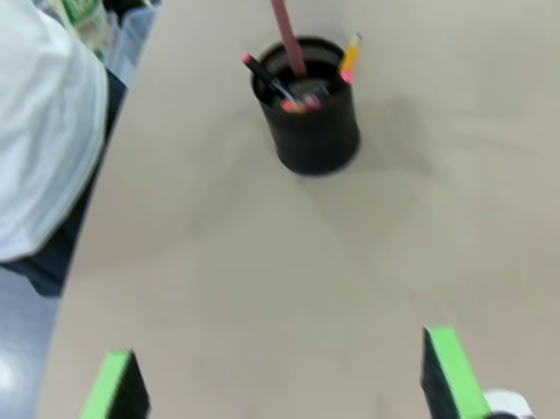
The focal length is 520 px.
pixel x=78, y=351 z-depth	45.3 centimeters
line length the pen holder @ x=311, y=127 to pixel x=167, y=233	17.7 centimeters
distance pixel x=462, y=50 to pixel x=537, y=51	8.5 centimeters
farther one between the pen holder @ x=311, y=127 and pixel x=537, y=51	Pixel x=537, y=51
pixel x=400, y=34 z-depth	53.7 centimeters
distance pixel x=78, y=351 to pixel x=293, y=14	44.0 centimeters
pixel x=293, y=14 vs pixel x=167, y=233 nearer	Pixel x=167, y=233
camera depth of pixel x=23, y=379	149.1 centimeters
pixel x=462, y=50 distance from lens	51.1 centimeters
